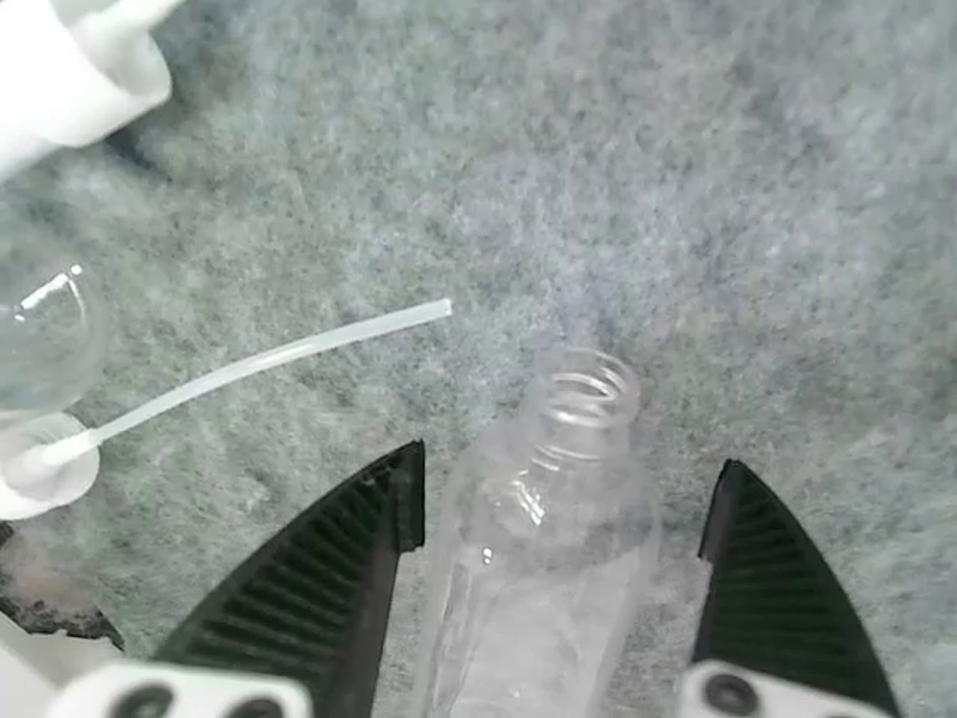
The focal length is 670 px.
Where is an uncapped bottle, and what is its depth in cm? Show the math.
Pixel: (561, 540)
Opposite edges: (444, 516), (651, 570)
Size in pixels = sqrt((651 - 444)^2 + (570 - 516)^2) = 214 px
Actual size: about 5.0 cm
Depth = focal length * actual size / size in pixels = 670 * 5.0 / 214 = 15.7 cm
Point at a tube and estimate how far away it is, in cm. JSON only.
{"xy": [241, 367], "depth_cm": 14.7}
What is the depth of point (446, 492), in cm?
15.5
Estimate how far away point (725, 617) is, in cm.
8.8
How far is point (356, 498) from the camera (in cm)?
11.4
